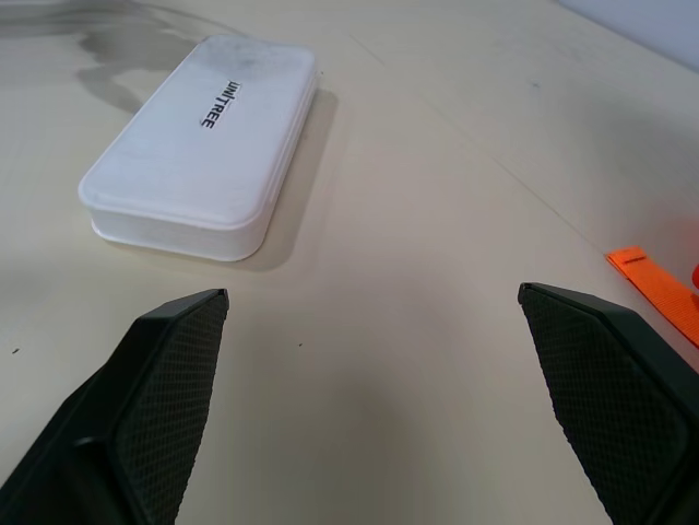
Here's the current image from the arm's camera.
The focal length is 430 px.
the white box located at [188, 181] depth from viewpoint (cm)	18.1
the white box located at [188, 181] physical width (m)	0.076
